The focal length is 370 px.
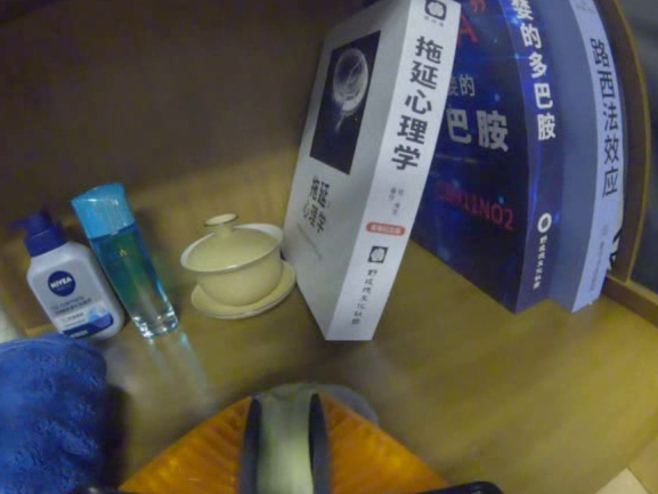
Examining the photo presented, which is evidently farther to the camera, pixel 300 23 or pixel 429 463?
pixel 300 23

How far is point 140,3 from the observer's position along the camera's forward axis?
0.754ft

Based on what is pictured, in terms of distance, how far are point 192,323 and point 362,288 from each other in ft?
0.489

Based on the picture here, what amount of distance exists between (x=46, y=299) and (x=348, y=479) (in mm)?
278

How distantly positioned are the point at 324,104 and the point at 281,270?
155 millimetres

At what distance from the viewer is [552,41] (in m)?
0.147

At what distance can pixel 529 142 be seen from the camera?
17.6cm

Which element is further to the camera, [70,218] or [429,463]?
[70,218]

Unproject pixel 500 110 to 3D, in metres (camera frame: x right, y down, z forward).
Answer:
(0.099, -0.089, 0.184)

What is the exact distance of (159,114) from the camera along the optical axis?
0.281 meters

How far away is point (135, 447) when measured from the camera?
0.164 metres

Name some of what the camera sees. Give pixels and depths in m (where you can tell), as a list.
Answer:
- wooden counter (530,385): 0.171 m
- clear blue bottle (126,259)
- lidded cup (233,261): 0.243 m
- dark cap (42,236): 0.224 m
- blue cloth (6,431): 0.107 m

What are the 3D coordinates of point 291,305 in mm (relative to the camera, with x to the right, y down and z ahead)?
(-28, 51, 283)

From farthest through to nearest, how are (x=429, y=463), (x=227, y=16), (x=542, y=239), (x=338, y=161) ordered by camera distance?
(x=227, y=16) → (x=338, y=161) → (x=542, y=239) → (x=429, y=463)

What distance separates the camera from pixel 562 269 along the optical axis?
0.215 metres

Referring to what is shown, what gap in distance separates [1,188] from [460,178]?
0.391 meters

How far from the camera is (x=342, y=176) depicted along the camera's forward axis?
0.231m

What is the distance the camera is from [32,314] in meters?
0.295
